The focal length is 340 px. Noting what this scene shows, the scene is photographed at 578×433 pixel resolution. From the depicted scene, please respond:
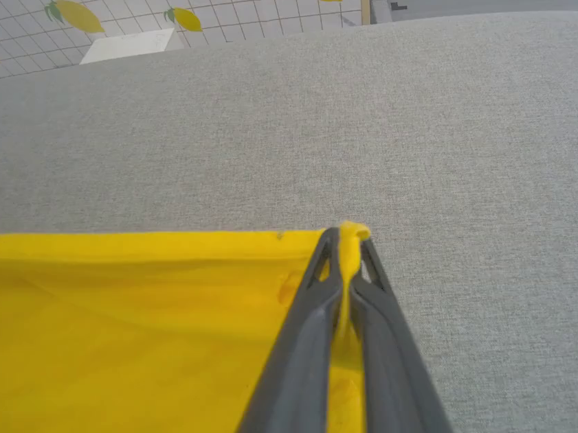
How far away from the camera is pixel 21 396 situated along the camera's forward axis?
20.6 cm

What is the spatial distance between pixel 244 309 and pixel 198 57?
288 millimetres

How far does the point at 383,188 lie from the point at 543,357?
13.0cm

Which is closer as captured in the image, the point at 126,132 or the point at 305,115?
the point at 305,115

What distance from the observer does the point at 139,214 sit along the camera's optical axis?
0.827 ft

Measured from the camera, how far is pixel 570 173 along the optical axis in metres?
0.205

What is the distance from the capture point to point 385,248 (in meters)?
0.201

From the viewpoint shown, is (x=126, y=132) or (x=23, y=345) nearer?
(x=23, y=345)

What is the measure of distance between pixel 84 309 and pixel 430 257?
0.690 ft

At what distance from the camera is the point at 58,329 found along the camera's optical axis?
0.219 metres

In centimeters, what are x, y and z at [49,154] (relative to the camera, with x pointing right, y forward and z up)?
(-20.3, 31.1, 5.4)

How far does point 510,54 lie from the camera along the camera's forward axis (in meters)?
0.277

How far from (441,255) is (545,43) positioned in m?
0.251

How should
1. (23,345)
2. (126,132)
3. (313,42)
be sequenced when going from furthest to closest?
(313,42), (126,132), (23,345)

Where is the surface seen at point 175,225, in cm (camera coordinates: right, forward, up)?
(-7.5, 24.0, -0.6)

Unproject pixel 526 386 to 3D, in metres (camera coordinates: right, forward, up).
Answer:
(0.117, 0.154, -0.085)

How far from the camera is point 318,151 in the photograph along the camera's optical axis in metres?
0.251

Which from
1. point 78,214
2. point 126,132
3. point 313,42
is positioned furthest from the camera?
point 313,42

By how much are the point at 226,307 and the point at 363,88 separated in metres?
0.207

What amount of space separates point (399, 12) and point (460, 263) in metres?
0.986

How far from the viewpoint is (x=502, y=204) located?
20.2 cm

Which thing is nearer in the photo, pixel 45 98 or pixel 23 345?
pixel 23 345

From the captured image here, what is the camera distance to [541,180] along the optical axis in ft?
0.674
